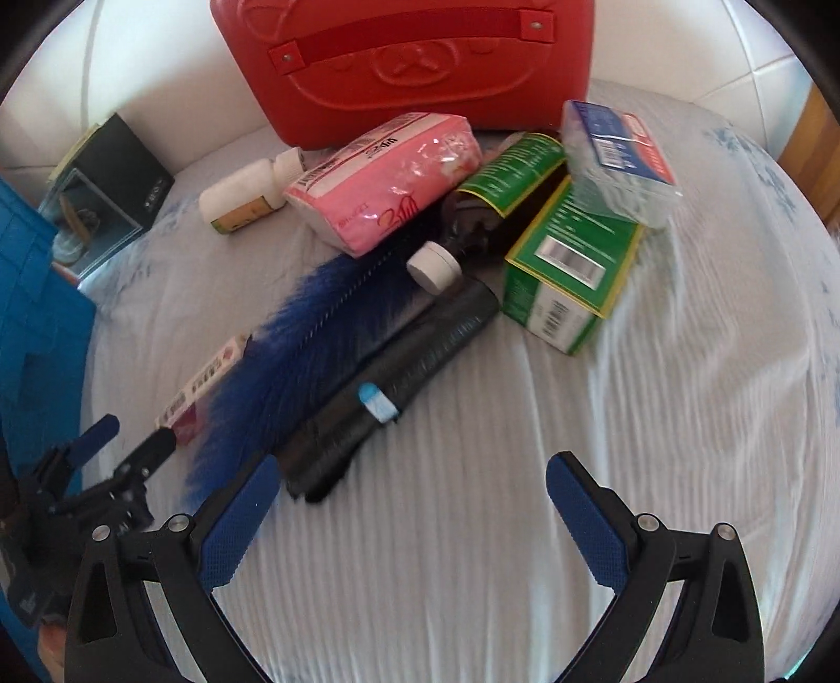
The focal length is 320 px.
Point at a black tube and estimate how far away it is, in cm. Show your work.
Pixel: (394, 389)
Edge pixels: (364, 367), (406, 406)
Span in pixels = sqrt((406 - 364)**2 + (406 - 367)**2) = 57 px
Real span ~ 2.8 cm
Distance = focal length * real span / span in pixels = 320 * 2.8 / 57 = 15.7 cm
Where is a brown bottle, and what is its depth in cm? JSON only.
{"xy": [499, 205], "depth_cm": 16.0}
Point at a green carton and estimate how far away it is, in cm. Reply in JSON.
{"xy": [570, 273], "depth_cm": 13.4}
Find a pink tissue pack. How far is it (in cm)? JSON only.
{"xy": [389, 184], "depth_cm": 17.1}
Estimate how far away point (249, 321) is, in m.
0.219
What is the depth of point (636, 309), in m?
0.172
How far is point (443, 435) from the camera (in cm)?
17.1
